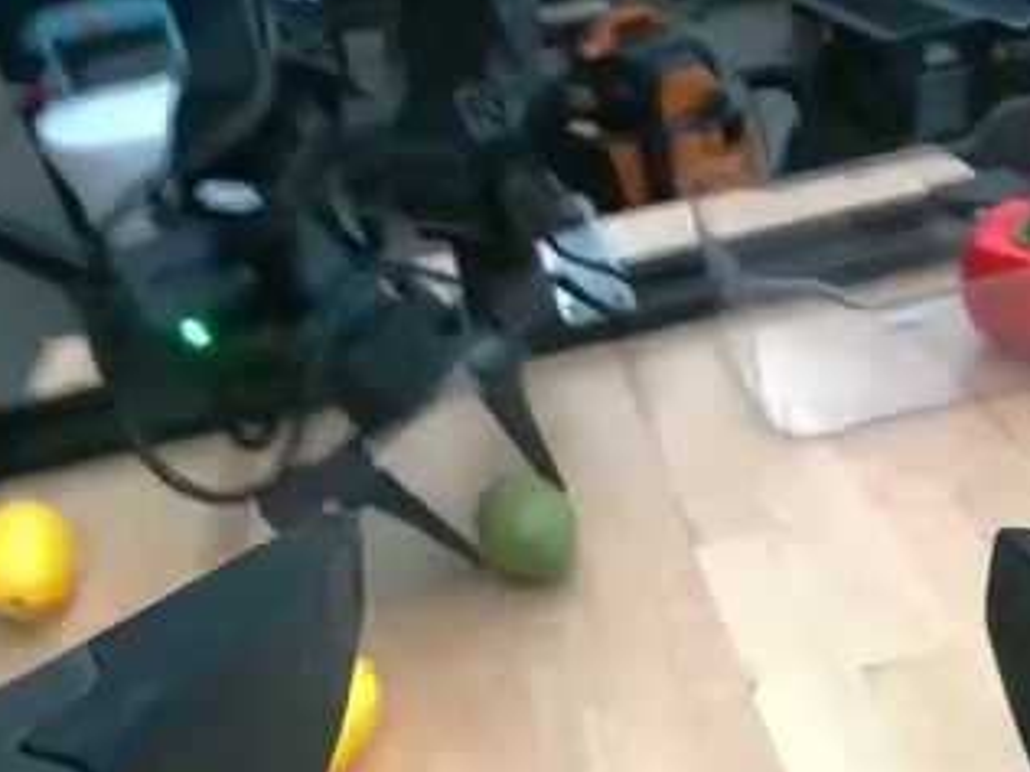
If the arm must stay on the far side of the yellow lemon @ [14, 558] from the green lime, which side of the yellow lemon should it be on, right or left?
left
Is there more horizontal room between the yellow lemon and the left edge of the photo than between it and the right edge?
no
